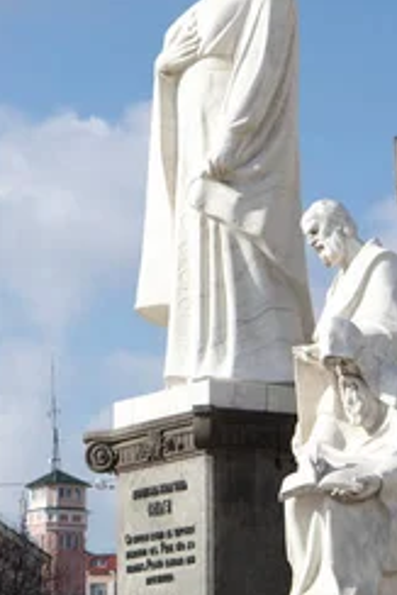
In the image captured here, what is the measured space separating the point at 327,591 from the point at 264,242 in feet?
13.7

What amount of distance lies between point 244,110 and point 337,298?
117 inches

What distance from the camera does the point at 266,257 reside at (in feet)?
54.2

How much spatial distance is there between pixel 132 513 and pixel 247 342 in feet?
4.63

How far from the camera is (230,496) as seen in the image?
15.7 m

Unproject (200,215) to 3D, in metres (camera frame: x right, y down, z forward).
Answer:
(0.02, -0.56, 16.66)

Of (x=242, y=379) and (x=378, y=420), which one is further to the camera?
(x=242, y=379)

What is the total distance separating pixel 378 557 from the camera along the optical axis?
42.7 feet

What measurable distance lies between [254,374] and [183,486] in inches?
36.2

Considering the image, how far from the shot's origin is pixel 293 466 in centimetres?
1592

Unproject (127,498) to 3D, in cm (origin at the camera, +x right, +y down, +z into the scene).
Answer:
(-49, 138, 1652)

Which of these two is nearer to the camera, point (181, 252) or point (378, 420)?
point (378, 420)

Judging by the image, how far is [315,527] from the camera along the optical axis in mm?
13099

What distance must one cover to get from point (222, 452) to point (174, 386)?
2.89 feet

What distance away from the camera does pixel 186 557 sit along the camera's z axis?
15.8 m

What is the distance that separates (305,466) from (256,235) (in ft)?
11.8

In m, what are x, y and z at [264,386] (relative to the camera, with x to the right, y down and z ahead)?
(0.44, 0.59, 15.99)

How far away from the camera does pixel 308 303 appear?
16653mm

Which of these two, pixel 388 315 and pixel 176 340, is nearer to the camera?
pixel 388 315

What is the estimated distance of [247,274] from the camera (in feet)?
54.0

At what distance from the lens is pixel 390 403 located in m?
13.4
